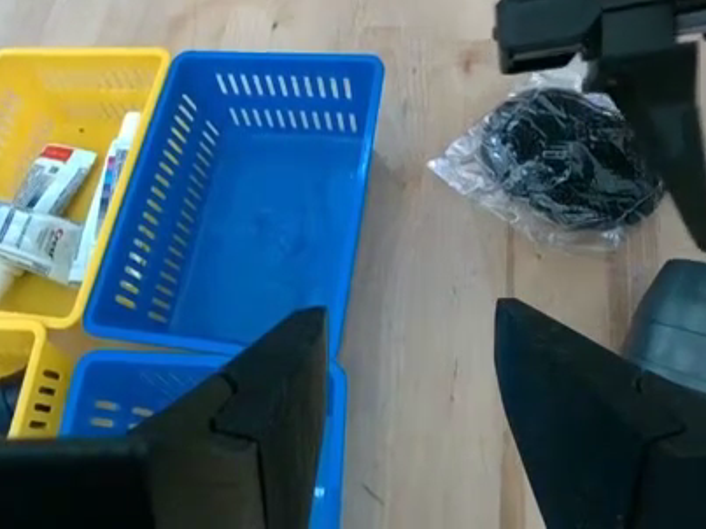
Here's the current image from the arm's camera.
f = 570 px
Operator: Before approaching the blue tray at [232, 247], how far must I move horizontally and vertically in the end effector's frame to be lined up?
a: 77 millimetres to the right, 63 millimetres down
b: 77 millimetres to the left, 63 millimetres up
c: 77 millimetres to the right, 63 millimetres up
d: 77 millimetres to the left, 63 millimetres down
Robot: d
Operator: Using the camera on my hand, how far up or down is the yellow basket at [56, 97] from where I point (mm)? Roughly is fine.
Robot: 9 millimetres up
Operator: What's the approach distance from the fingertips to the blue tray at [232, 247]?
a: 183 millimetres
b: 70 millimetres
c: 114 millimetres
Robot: a
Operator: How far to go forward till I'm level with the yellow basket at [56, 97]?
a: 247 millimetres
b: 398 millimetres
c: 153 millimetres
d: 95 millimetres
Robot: a
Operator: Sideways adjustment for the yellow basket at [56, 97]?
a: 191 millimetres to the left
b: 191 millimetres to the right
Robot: a
